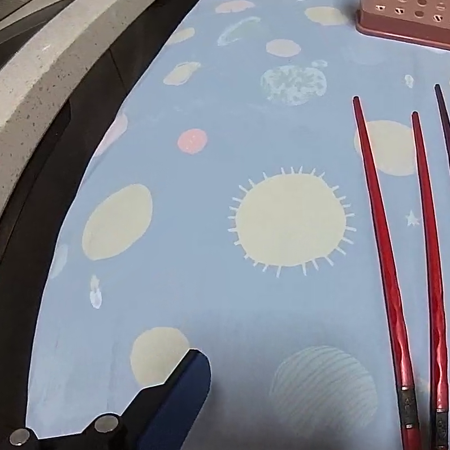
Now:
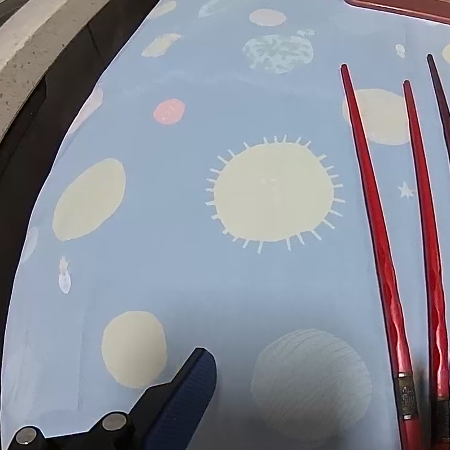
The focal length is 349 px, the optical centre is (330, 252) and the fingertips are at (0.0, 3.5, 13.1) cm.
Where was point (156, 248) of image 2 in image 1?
[182, 270]
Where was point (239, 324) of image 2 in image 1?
[258, 341]
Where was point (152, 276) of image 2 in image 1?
[179, 296]
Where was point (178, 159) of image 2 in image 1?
[201, 187]
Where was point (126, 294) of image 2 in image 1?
[153, 312]
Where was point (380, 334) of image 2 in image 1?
[386, 350]
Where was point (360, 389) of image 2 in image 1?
[365, 400]
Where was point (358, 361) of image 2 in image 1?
[365, 375]
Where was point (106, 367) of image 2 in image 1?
[134, 375]
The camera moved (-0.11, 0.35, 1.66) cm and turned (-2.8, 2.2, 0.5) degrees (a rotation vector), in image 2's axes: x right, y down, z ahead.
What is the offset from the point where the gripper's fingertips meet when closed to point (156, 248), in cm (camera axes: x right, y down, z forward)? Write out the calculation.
Match in image 1: (182, 270)
Lens distortion: too large to triangulate
Depth ≈ 15.3 cm
Right of the camera ≈ -8.3 cm
Down from the camera ≈ -0.2 cm
From the fingertips = (right, down, depth) - fingertips = (-8.3, -0.2, 15.3) - (0.0, 3.5, 13.1) = (-8.3, -3.7, 2.2) cm
Is that point where the fingertips would close? no
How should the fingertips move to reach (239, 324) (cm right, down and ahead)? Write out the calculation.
Match in image 1: (258, 341)
Lens distortion: small
Corrected for the turn = (258, 341) rotated by (2.8, -2.2, -0.5) degrees = (246, 324)
Shift in x = 246 - 239 = 7 px, too small to triangulate
Depth ≈ 14.3 cm
Right of the camera ≈ -3.9 cm
Down from the camera ≈ 3.1 cm
From the fingertips = (right, down, depth) - fingertips = (-3.9, 3.1, 14.3) - (0.0, 3.5, 13.1) = (-3.9, -0.4, 1.2) cm
Is that point where the fingertips would close? maybe
